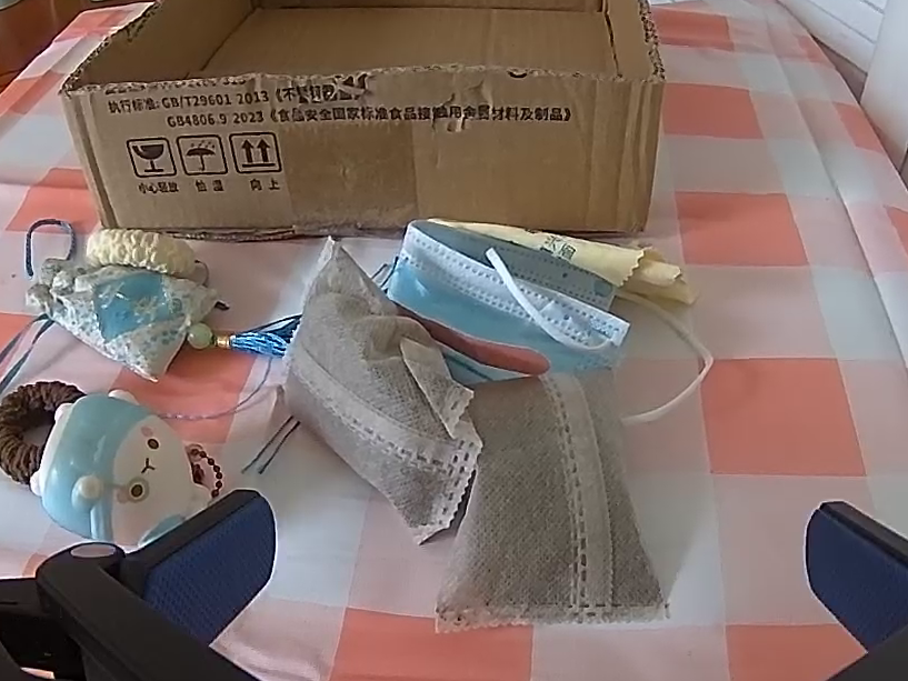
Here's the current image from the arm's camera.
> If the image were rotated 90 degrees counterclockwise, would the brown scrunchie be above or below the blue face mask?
Below
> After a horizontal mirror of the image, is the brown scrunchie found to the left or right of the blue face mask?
Right
